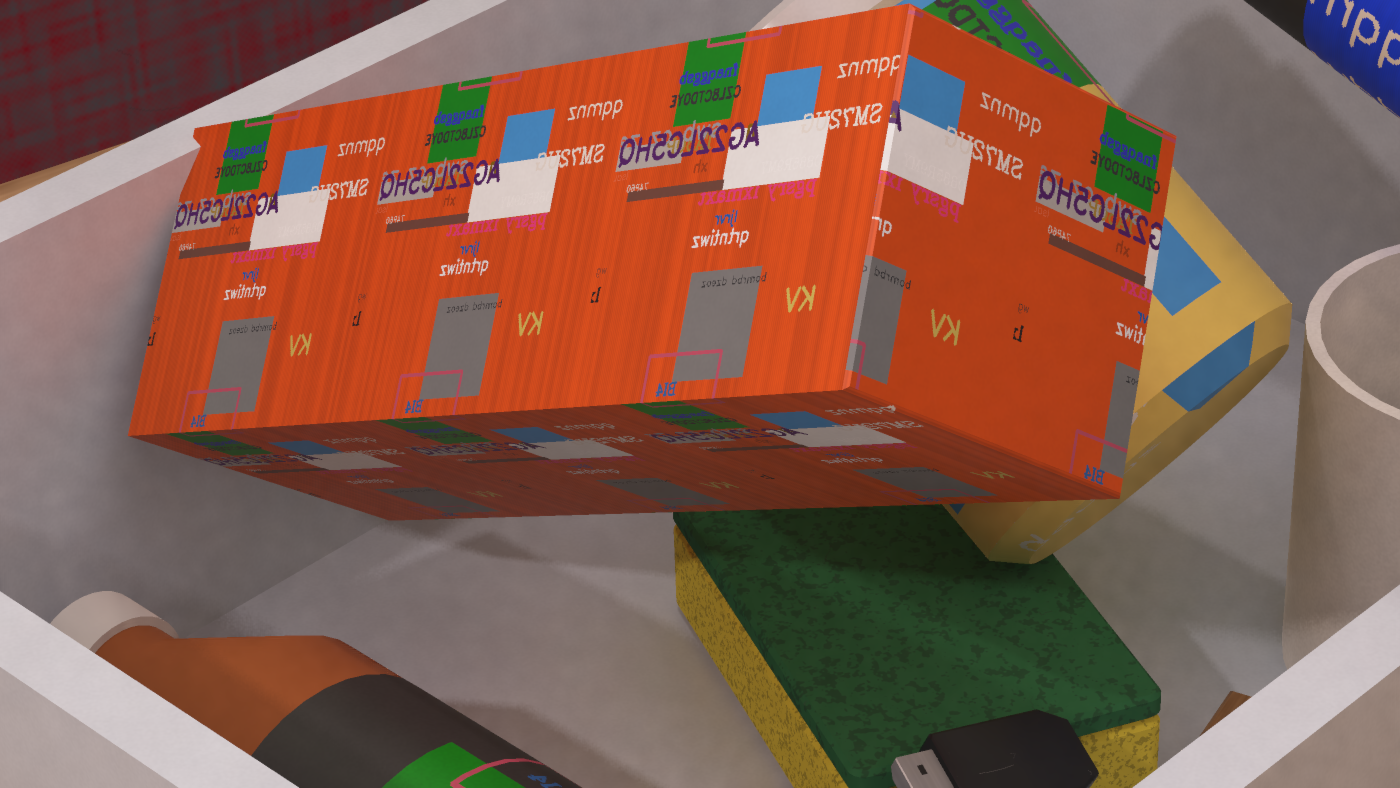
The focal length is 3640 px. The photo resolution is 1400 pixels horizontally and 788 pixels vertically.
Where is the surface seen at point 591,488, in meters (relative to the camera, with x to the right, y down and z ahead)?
(-0.021, 0.019, 0.715)

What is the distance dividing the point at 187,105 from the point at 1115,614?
0.639 metres

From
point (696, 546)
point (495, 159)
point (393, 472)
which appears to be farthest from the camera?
point (696, 546)

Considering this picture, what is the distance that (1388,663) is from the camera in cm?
60.3

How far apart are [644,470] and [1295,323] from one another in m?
0.274

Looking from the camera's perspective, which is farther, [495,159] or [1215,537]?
[1215,537]

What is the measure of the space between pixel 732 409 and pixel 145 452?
203 millimetres

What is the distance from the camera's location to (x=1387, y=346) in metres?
0.790

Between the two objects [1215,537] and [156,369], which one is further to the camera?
[1215,537]

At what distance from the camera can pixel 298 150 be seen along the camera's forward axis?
73.3 cm

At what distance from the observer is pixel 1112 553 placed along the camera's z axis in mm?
830

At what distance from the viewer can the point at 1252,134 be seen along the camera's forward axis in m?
0.894

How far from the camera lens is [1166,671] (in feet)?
2.601

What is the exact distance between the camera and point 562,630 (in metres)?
0.811

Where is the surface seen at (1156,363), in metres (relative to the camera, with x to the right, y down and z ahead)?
(0.090, -0.006, 0.719)

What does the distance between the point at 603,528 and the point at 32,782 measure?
0.792 ft

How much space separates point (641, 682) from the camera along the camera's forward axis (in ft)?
2.608
